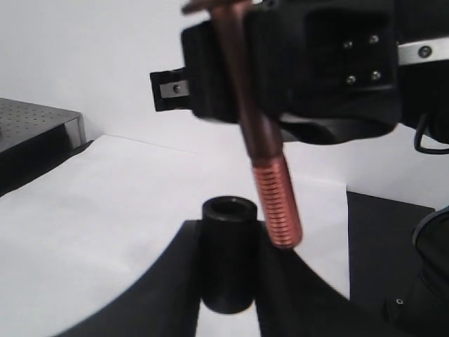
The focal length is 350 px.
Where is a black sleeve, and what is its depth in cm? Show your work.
Position in the image: (228, 246)
Edge pixels: (229, 196), (229, 314)
Apparent span = 314 - 196 = 118 px
Actual span ~ 3.6 cm
Distance = focal length * actual span / apparent span = 350 * 3.6 / 118 = 10.7 cm
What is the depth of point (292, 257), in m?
0.090
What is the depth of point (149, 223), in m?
0.557
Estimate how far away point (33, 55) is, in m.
0.760
